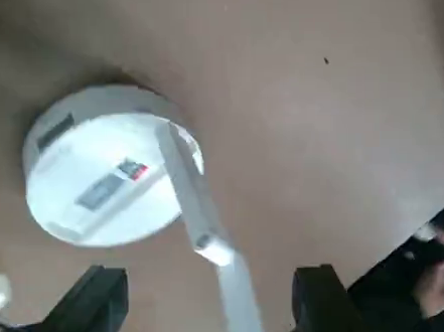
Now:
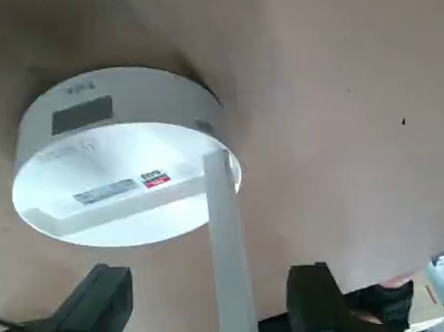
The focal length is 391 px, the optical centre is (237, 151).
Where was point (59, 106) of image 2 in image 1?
[40, 132]
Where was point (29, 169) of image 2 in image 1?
[33, 186]
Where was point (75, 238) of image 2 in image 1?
[95, 241]
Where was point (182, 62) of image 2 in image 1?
[117, 74]
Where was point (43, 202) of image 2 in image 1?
[57, 213]
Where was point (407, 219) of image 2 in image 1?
[399, 152]
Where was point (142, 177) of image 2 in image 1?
[122, 170]
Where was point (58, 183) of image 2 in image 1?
[59, 191]
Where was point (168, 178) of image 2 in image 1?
[145, 167]
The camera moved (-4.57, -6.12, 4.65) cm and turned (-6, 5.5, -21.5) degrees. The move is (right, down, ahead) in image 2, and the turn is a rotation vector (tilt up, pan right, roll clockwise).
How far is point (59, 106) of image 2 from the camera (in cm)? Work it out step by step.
In image 1: (40, 132)
Lens distortion: small
With the camera's turn undone = (40, 132) rotated by (6, -5.5, 21.5) degrees = (17, 5)
Parallax in y = 5 − 106 = -101 px
Pixels from centre = 5 − 151 = -146 px
Depth = (focal length × move down − pixels from centre × move ahead) ÷ parallax = (391 × (-6.12) − (-146) × 4.65) ÷ (-101) = (-2392.92 − (-678.9)) ÷ (-101) = -1714.02 ÷ (-101) = 17.0 cm
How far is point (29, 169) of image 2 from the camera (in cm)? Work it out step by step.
In image 1: (33, 186)
Lens distortion: small
With the camera's turn undone = (33, 186) rotated by (6, -5.5, 21.5) degrees = (-9, 57)
Parallax in y = 57 − 169 = -112 px
Pixels from centre = 57 − 151 = -94 px
Depth = (focal length × move down − pixels from centre × move ahead) ÷ parallax = (391 × (-6.12) − (-94) × 4.65) ÷ (-112) = (-2392.92 − (-437.1)) ÷ (-112) = -1955.82 ÷ (-112) = 17.5 cm
